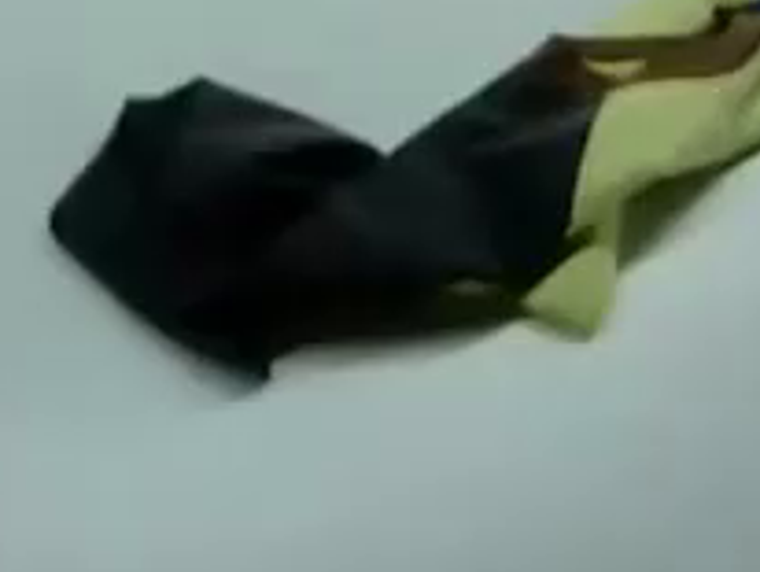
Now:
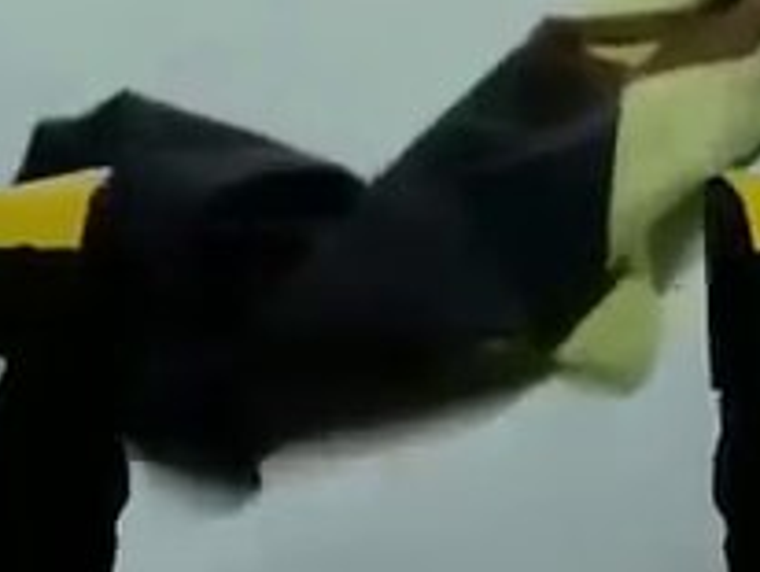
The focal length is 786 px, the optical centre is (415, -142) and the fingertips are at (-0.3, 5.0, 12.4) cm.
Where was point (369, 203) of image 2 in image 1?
[382, 170]
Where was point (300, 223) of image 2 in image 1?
[321, 181]
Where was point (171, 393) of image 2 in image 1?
[202, 303]
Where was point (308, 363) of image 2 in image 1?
[318, 287]
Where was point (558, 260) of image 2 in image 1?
[532, 227]
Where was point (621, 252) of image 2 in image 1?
[584, 225]
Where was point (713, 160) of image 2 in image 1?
[680, 161]
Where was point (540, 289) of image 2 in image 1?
[514, 249]
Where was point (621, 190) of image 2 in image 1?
[589, 176]
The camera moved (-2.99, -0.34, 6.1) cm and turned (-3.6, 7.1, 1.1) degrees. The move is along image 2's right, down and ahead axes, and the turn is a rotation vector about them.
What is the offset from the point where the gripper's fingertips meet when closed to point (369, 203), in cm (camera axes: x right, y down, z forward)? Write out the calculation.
Same point in image 1: (382, 170)
Lens distortion: significant, but it mostly cancels in the depth
Without the rotation = (382, 170) rotated by (3.6, -7.1, -1.1) degrees = (291, 119)
Shift in y = 119 - 203 = -84 px
Pixels from centre = 119 - (-142) = 261 px
Depth = (focal length * move down - pixels from centre * move ahead) / shift = (786 * (-0.34) - 261 * 6.1) / (-84) = (-267.24 - 1592.1) / (-84) = -1859.34 / (-84) = 22.1 cm
Right of the camera ≈ -1.4 cm
Down from the camera ≈ 10.4 cm
From the fingertips = (right, down, depth) - fingertips = (-1.4, 10.4, 22.1) - (-0.3, 5.0, 12.4) = (-1.1, 5.4, 9.7) cm
Between the fingers? no
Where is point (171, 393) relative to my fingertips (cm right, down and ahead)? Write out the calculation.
Same point in image 1: (202, 303)
Lens distortion: too large to triangulate
Estimated depth ≈ 16.1 cm
Right of the camera ≈ -6.3 cm
Down from the camera ≈ 13.8 cm
From the fingertips = (right, down, depth) - fingertips = (-6.3, 13.8, 16.1) - (-0.3, 5.0, 12.4) = (-6.0, 8.8, 3.7) cm
Between the fingers? no
